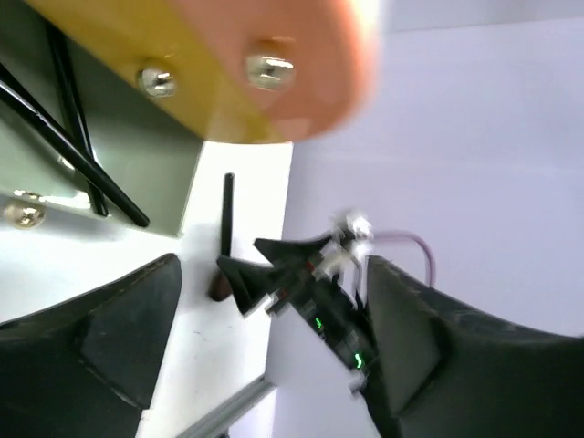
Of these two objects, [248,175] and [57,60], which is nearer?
[57,60]

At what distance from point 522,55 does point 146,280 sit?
72.3cm

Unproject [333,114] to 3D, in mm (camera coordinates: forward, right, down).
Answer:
(222, 30, -67)

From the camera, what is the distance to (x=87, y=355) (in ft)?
0.266

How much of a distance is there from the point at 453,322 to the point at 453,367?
0.39 inches

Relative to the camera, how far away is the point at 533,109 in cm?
58.9

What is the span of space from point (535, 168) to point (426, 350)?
25.18 inches

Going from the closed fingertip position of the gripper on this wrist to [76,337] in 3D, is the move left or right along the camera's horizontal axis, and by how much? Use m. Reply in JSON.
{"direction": "left", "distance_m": 0.040}

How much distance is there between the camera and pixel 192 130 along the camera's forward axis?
0.290m

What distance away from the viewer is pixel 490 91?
0.617m

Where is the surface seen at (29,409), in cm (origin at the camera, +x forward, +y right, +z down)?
(6.6, -4.8, 3.5)

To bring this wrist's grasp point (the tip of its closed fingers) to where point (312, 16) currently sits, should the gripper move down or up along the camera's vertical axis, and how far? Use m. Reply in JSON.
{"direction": "up", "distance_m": 0.104}

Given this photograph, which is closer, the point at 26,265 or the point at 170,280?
the point at 170,280

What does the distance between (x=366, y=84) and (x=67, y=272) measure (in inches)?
11.46

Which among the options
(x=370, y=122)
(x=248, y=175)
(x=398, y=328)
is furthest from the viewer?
(x=370, y=122)

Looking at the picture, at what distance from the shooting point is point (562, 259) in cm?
56.4

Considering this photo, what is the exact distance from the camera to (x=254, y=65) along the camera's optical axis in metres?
0.179

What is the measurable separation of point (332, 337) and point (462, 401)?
13.40 inches

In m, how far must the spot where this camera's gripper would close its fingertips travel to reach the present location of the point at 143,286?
0.054

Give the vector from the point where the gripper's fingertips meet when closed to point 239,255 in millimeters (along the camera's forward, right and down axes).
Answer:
(416, -67, 36)

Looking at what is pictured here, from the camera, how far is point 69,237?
31.2 cm

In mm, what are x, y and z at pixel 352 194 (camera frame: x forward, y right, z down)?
(714, 134, -55)

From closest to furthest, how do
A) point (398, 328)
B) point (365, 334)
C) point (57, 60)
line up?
point (398, 328), point (57, 60), point (365, 334)

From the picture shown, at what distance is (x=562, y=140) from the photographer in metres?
0.571

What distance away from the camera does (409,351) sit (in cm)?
9.8

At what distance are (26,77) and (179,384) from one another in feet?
1.295

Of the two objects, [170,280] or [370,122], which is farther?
[370,122]
